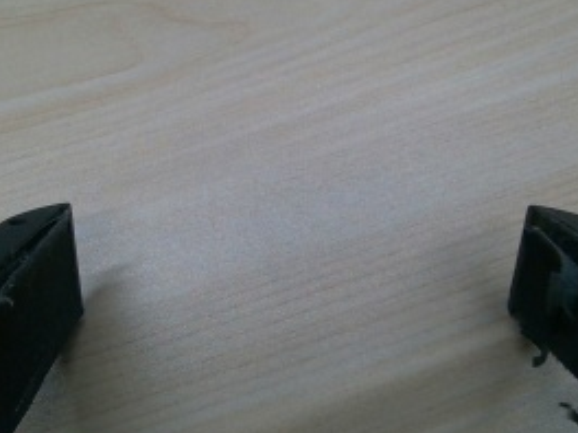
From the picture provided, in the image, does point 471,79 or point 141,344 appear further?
point 471,79

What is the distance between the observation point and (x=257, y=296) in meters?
0.10

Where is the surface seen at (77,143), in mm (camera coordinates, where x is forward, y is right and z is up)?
(116, -54, 19)

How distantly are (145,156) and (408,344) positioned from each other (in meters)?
0.07

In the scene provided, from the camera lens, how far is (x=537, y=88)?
12.9 centimetres

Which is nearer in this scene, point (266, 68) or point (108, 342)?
point (108, 342)

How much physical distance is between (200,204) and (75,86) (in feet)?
0.17

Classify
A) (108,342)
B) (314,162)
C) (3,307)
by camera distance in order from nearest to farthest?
(3,307), (108,342), (314,162)

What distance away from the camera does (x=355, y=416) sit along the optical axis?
3.68 inches

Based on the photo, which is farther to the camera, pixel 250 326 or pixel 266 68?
pixel 266 68

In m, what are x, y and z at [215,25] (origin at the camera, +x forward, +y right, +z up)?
(0.135, -0.021, 0.056)

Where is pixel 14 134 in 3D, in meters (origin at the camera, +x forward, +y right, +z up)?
(0.117, -0.071, 0.021)

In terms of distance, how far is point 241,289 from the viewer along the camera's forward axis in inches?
4.04

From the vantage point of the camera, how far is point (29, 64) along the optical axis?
0.13 m

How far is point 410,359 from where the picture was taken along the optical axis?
0.10 m

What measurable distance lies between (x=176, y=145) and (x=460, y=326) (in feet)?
0.25

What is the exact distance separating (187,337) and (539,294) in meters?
0.07

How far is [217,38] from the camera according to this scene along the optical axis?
0.13 metres

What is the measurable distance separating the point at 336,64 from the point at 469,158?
43 millimetres

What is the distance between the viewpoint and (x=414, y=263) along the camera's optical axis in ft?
0.35

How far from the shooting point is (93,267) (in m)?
0.10

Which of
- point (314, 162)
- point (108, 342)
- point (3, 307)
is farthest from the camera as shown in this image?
point (314, 162)
